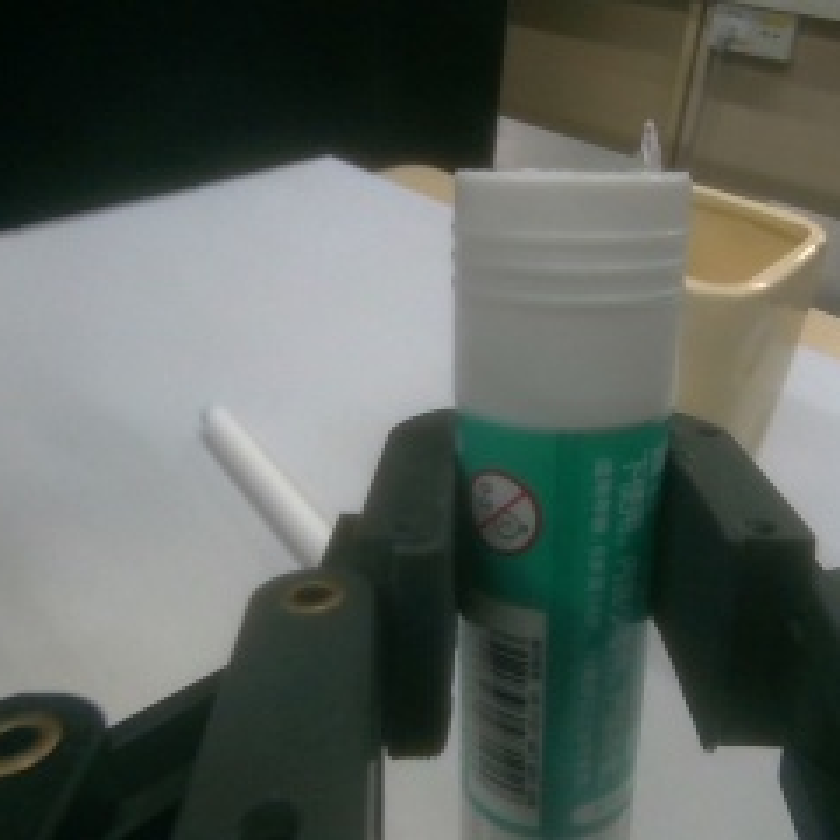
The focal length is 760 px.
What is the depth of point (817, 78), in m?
1.446
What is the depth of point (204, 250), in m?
0.467
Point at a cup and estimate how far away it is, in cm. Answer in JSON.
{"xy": [736, 260], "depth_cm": 27.8}
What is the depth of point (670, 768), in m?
0.214
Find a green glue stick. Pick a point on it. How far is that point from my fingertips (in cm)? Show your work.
Where the fingertips would meet: at (545, 464), depth ~ 11.2 cm
Green glue stick: at (572, 236), depth ~ 7.6 cm
Forward = object depth - fingertip depth = 7.6 - 11.2 = -3.6 cm
Right of the fingertips ~ 0.0 cm
Down from the fingertips ~ -2.5 cm
Distance = sqrt(forward**2 + right**2 + down**2) = sqrt((-3.6)**2 + 0.0**2 + (-2.5)**2) = 4.4 cm
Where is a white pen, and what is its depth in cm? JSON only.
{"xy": [257, 474], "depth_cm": 29.0}
